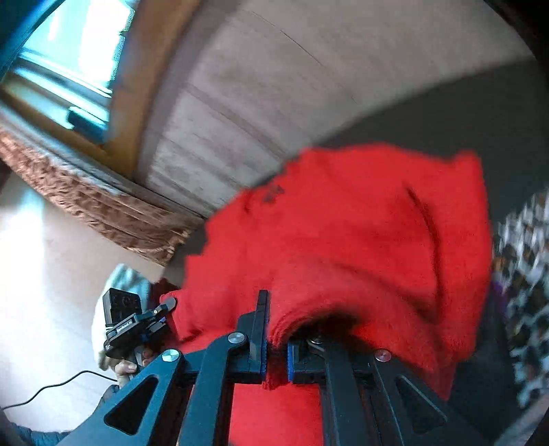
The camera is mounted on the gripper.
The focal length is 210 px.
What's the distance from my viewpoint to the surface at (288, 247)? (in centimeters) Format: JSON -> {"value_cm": 19.8}
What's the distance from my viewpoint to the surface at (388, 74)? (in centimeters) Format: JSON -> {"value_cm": 19.9}
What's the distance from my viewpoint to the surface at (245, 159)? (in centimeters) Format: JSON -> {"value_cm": 43.4}
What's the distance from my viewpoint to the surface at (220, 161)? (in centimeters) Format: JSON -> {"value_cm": 45.1}
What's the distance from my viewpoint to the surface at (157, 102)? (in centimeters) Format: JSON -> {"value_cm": 32.3}
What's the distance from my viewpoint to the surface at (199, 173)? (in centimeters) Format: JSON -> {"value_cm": 50.6}
